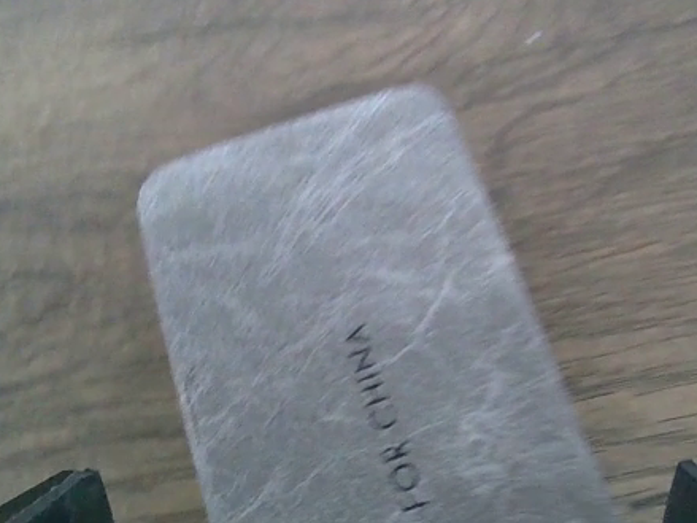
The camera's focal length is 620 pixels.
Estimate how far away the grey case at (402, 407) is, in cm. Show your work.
True size ≈ 6.4 cm
Edges: (198, 471), (553, 361)
Size in the image = sqrt((553 - 198)^2 + (471 - 361)^2) = 372 px
Distance = focal length * true size / size in the image = 620 * 6.4 / 372 = 10.7 cm
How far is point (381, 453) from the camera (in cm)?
10.6
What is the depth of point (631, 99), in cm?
15.8
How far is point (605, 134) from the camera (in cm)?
15.6
